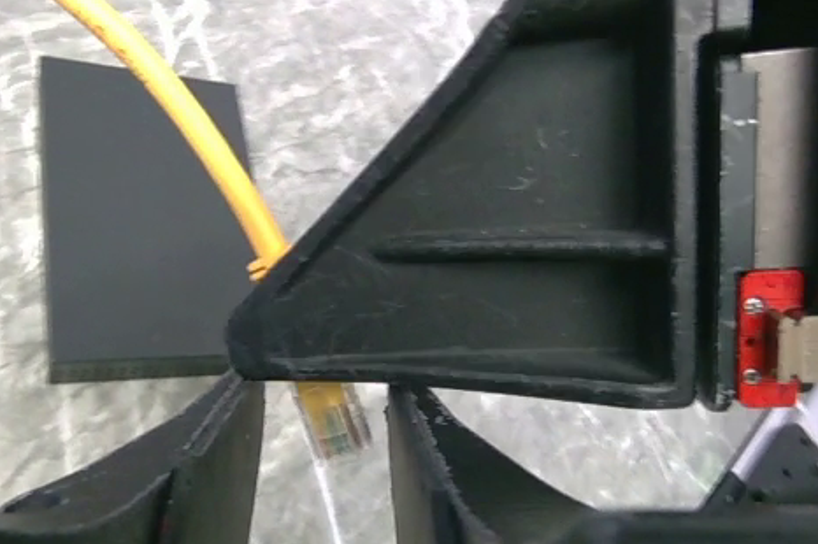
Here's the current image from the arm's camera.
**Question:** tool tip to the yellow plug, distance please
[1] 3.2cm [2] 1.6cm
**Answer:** [2]

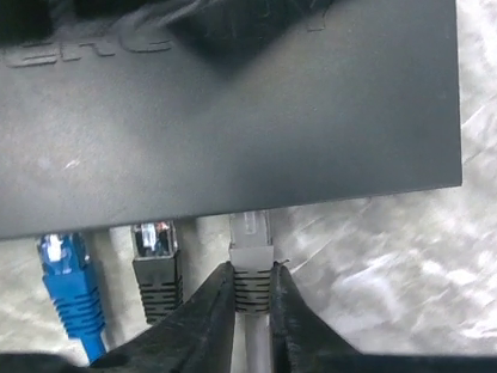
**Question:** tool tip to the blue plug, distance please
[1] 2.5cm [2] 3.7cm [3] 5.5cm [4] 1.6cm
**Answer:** [3]

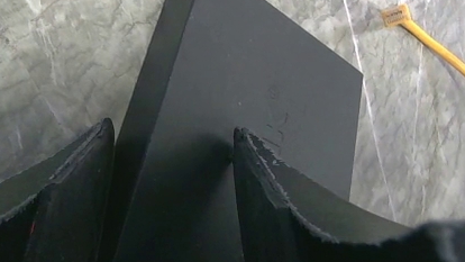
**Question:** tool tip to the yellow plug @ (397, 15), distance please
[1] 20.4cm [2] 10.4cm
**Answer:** [1]

